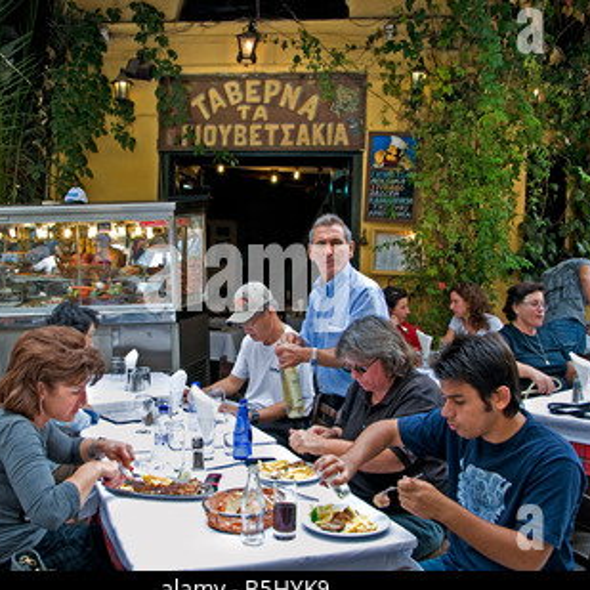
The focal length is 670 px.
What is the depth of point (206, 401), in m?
3.312
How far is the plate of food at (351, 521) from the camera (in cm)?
227.5
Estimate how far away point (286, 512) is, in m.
2.178
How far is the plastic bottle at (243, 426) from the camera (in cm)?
321.7
